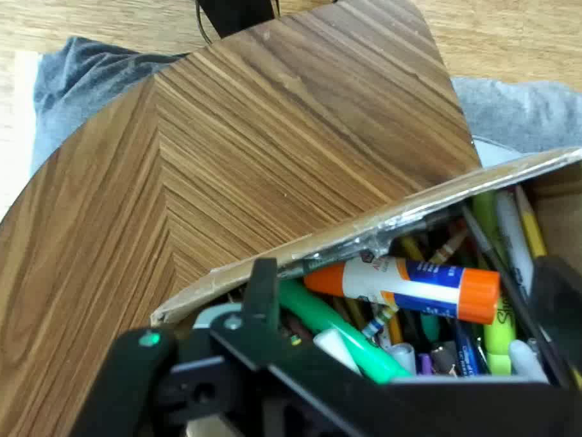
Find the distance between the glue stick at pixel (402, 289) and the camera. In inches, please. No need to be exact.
9 inches
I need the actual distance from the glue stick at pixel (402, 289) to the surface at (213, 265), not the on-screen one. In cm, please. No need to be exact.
13 centimeters
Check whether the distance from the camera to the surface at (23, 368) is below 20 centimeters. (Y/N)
N
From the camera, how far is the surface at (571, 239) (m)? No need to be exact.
0.22 meters
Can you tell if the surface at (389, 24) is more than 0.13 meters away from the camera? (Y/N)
Y
